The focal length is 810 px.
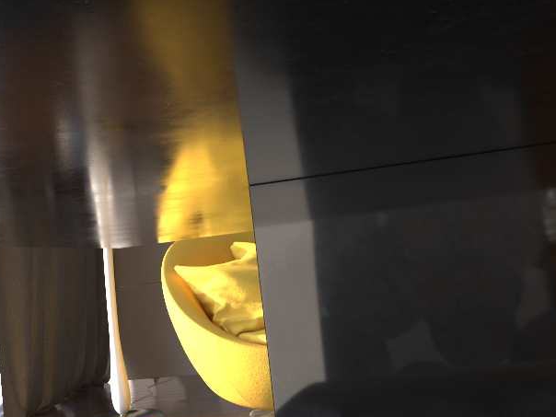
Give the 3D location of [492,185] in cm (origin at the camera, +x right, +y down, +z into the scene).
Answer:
(15, -2, 56)

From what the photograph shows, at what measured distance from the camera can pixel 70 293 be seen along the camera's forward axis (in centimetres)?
537

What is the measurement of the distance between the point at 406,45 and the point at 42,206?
1.27 feet

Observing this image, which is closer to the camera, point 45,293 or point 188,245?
point 188,245

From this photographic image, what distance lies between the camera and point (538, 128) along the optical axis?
473mm

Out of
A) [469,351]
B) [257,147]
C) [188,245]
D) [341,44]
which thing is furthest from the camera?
[188,245]

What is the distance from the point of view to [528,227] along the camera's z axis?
1.81 feet

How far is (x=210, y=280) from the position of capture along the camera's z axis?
12.2 feet

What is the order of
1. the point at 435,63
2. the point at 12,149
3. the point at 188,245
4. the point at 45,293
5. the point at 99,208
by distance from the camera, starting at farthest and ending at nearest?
the point at 45,293
the point at 188,245
the point at 99,208
the point at 12,149
the point at 435,63

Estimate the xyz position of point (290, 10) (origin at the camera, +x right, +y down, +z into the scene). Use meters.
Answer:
(0.00, -0.05, 0.21)

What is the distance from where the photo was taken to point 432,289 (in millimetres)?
564

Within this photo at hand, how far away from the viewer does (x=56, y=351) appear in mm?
5041

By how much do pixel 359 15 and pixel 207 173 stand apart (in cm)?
30

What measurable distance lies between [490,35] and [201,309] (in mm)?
3519

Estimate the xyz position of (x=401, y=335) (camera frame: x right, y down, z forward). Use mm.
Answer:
(87, 89, 567)

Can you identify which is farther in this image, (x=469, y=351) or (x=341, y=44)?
(x=469, y=351)

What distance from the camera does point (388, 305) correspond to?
0.57 metres

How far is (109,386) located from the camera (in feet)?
19.4

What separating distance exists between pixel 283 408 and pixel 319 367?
40 millimetres

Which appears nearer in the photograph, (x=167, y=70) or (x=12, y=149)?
(x=167, y=70)

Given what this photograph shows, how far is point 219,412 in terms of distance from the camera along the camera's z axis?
4.11 meters

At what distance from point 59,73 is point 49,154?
139 mm

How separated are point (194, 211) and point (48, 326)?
453cm
